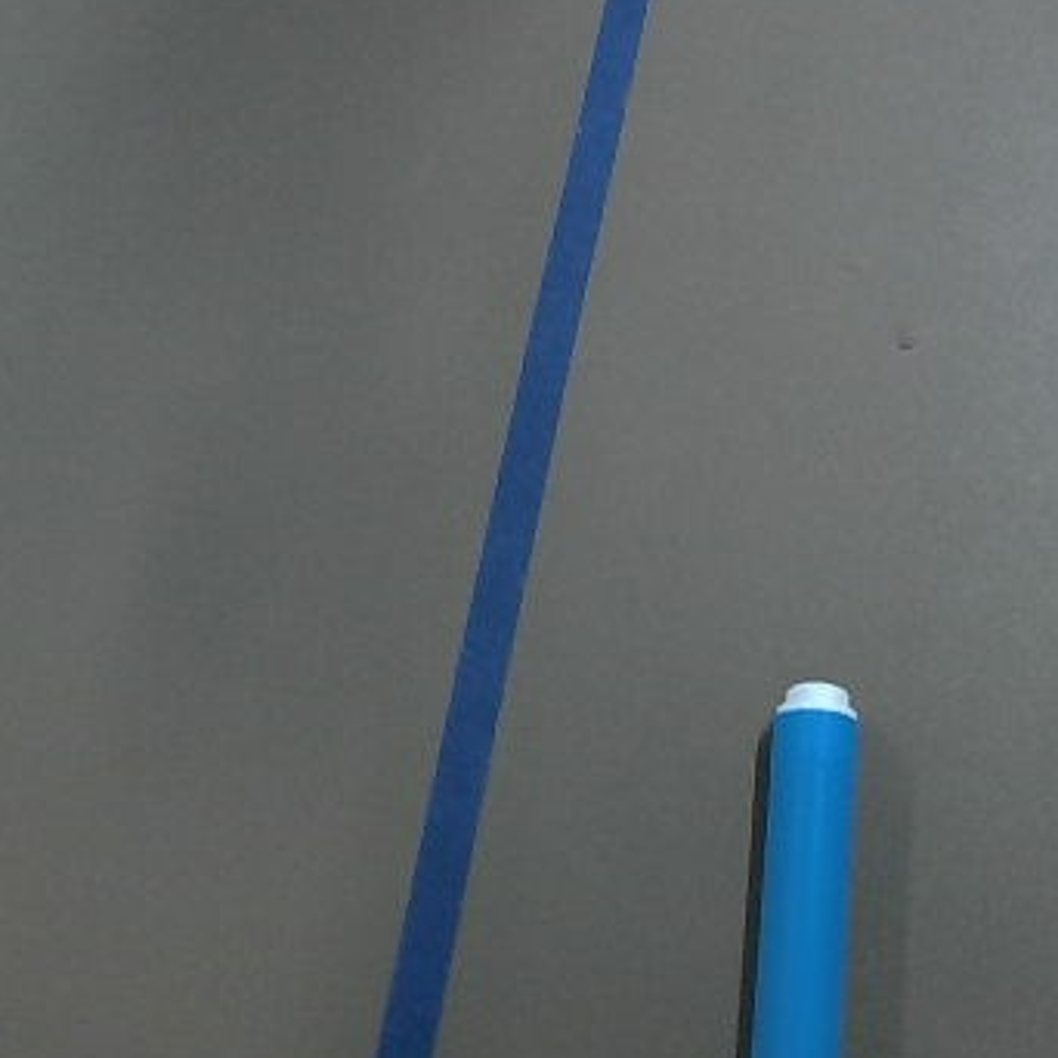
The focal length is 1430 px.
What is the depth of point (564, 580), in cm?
28.4
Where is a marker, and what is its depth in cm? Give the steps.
Pixel: (818, 737)
Edges: (759, 962), (846, 967)
Size in the image = √((846 - 759)² + (967 - 962)²) = 87 px
True size ≈ 1.5 cm
Distance = focal length · true size / size in the image = 1430 · 1.5 / 87 = 24.7 cm
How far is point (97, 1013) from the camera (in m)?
0.258
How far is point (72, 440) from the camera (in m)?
0.298
